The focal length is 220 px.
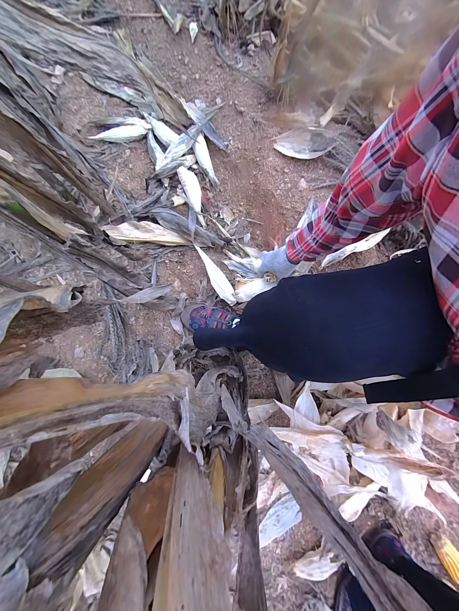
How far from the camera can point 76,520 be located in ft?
0.317

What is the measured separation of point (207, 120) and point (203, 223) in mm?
355

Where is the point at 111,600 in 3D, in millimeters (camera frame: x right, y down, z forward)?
(-42, 105, 80)

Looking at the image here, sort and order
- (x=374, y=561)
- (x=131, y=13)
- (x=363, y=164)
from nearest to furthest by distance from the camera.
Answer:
(x=374, y=561)
(x=363, y=164)
(x=131, y=13)

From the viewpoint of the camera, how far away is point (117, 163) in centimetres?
74.0

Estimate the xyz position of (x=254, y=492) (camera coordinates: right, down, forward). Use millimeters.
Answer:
(30, 221, 264)

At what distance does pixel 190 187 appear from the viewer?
0.736 m

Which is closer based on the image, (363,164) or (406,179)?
(406,179)

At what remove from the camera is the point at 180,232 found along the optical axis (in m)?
0.675

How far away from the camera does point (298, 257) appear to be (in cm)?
50.3

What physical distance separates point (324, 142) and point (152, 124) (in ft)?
1.863

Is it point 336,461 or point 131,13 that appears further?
point 131,13

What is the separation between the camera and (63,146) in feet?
1.591

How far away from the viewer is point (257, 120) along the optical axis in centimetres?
74.2

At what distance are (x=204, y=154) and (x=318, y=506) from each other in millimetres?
882

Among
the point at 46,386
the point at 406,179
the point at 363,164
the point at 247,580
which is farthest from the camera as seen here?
the point at 363,164

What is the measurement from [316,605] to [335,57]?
151.0 centimetres

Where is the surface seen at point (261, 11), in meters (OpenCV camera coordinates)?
(0.105, -0.974, 0.737)

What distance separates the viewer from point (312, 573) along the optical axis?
50.5 cm

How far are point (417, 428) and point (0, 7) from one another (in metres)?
0.919

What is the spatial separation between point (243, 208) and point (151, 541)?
0.776 m

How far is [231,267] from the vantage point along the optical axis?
0.711 m

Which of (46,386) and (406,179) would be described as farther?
(406,179)
